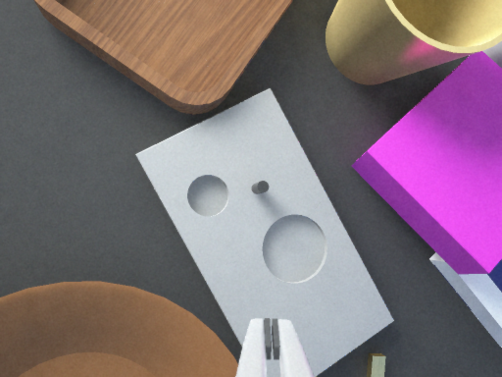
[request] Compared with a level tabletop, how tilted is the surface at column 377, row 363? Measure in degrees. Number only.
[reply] 1
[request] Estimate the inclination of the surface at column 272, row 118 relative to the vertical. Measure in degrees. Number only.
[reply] 90
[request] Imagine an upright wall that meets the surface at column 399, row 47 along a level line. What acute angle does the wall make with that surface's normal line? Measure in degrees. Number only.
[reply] 81
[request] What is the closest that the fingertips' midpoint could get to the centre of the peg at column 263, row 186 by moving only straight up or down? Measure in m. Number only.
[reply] 0.062
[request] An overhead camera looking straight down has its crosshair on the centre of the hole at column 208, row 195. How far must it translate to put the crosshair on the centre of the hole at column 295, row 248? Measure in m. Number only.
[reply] 0.060
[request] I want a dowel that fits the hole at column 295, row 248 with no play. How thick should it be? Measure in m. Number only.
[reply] 0.041
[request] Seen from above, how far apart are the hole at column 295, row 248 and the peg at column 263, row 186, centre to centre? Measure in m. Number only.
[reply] 0.042
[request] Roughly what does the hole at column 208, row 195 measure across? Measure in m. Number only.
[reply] 0.024
